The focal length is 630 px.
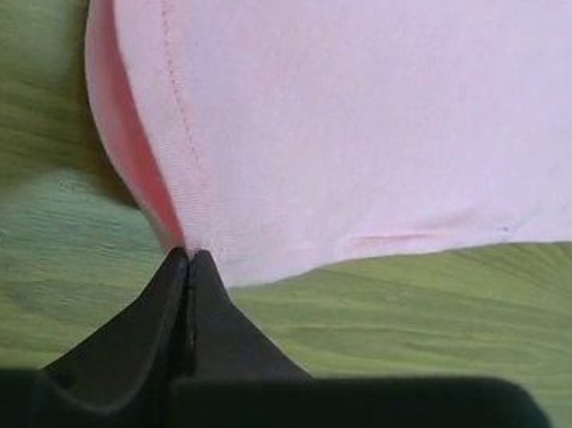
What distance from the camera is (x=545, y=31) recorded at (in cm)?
25.3

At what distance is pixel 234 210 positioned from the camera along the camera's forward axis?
19.8cm

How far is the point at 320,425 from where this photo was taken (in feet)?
0.106

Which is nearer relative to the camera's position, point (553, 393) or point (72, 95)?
point (72, 95)

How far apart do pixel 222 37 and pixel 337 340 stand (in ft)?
0.473

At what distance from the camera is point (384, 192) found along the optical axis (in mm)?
237

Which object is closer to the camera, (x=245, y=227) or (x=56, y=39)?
(x=56, y=39)

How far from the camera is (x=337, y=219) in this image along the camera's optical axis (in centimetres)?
22.9

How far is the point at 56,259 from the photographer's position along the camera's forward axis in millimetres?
174

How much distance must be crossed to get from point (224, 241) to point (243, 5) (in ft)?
0.240

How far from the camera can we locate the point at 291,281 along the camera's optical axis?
235 millimetres

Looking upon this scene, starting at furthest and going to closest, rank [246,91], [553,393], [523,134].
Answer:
[553,393], [523,134], [246,91]

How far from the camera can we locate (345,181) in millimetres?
224

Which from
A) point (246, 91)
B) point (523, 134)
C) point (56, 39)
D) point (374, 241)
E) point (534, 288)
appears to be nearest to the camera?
point (56, 39)

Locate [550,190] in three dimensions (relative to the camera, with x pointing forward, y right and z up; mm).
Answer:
(303, 121, 11)

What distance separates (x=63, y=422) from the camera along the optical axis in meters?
0.040

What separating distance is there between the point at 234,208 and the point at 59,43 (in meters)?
0.075

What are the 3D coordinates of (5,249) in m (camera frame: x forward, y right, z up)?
(0.163, -0.076, -0.010)

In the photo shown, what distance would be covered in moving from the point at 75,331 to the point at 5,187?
0.179ft

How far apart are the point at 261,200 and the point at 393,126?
0.058 meters

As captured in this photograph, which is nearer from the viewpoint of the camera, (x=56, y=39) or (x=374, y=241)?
(x=56, y=39)

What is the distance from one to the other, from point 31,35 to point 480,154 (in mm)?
183

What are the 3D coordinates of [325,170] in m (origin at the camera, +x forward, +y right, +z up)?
(0.216, 0.013, 0.015)
